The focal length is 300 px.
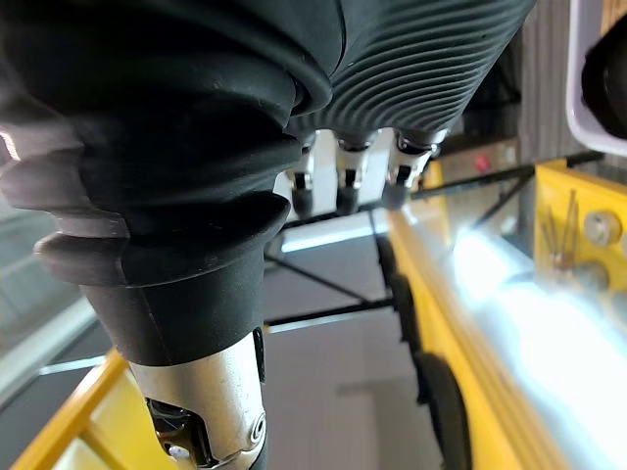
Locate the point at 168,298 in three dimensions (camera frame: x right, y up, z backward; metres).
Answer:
(-0.034, -0.013, -0.074)

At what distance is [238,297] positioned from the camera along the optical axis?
84 millimetres

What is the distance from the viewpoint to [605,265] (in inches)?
25.65

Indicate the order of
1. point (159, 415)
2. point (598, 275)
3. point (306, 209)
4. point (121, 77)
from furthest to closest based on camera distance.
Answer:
point (598, 275) → point (306, 209) → point (159, 415) → point (121, 77)

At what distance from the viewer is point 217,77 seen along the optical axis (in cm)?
5.0

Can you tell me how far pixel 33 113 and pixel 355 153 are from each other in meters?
0.139

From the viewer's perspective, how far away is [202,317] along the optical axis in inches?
3.13

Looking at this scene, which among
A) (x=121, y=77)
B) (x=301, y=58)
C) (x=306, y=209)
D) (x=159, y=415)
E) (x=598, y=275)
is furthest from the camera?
(x=598, y=275)

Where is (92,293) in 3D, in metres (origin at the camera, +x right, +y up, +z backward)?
(-0.050, -0.011, -0.070)

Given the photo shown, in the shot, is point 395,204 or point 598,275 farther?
point 598,275

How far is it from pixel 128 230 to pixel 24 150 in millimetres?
20

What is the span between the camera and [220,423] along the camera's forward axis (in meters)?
0.092

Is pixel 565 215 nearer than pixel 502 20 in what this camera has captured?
No

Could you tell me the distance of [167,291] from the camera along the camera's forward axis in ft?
0.242

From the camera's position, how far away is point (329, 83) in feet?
0.262

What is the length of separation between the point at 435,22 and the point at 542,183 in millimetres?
957

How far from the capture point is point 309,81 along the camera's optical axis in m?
0.073

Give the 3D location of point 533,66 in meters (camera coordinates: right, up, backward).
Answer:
(0.765, 0.605, -0.991)

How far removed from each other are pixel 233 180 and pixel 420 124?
0.100 meters

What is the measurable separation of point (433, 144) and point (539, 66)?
119.1cm

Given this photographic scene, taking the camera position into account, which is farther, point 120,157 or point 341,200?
point 341,200

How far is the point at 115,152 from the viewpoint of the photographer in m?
0.049

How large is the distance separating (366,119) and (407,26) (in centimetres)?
4.3
